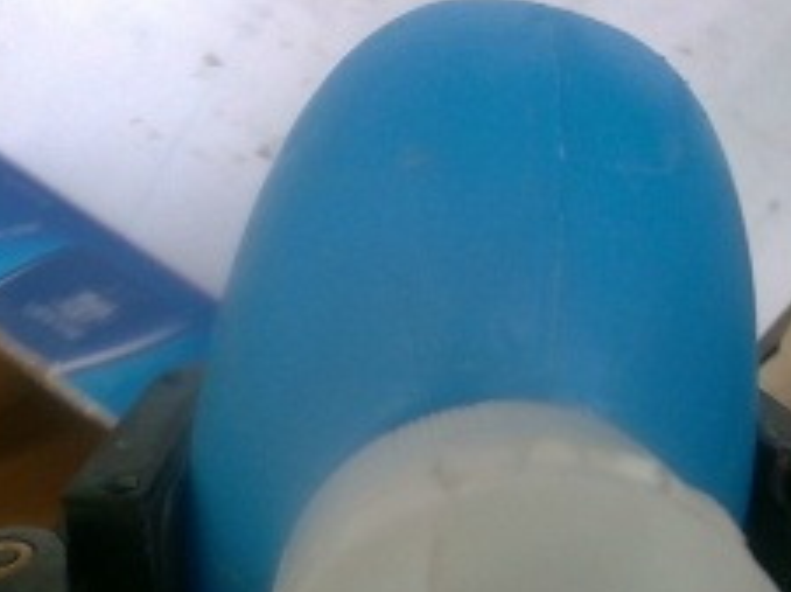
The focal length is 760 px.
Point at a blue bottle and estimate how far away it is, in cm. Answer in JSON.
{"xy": [495, 257], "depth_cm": 7.7}
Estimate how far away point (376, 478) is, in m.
0.064
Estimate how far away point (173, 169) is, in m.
0.395
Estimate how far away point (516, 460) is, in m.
0.060
